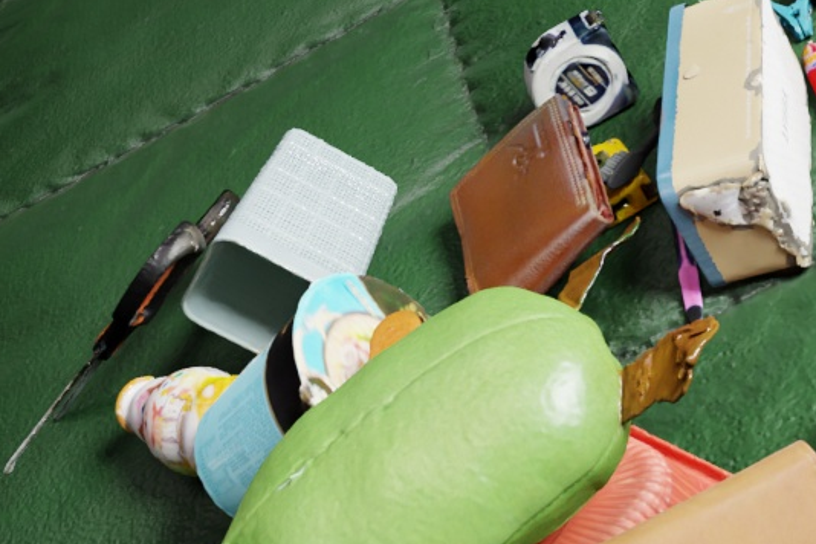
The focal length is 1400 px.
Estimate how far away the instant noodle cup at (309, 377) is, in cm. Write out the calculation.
Edge pixels: (385, 282), (201, 485)
Actual size ~ 14.3 cm
Size in the image = sqrt((385 - 201)**2 + (485 - 282)**2) = 274 px
Depth = focal length * actual size / size in the image = 1400 * 14.3 / 274 = 73.1 cm
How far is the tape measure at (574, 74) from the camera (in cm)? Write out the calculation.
Edge pixels: (551, 27), (598, 125)
Actual size ~ 6.9 cm
Size in the image = sqrt((598 - 551)**2 + (125 - 27)**2) = 109 px
Depth = focal length * actual size / size in the image = 1400 * 6.9 / 109 = 88.6 cm
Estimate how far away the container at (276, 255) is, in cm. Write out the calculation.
Edge pixels: (356, 159), (229, 341)
Actual size ~ 13.7 cm
Size in the image = sqrt((356 - 229)**2 + (341 - 159)**2) = 222 px
Depth = focal length * actual size / size in the image = 1400 * 13.7 / 222 = 86.4 cm
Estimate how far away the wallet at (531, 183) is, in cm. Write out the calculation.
Edge pixels: (589, 148), (464, 275)
Actual size ~ 10.4 cm
Size in the image = sqrt((589 - 464)**2 + (275 - 148)**2) = 178 px
Depth = focal length * actual size / size in the image = 1400 * 10.4 / 178 = 81.8 cm
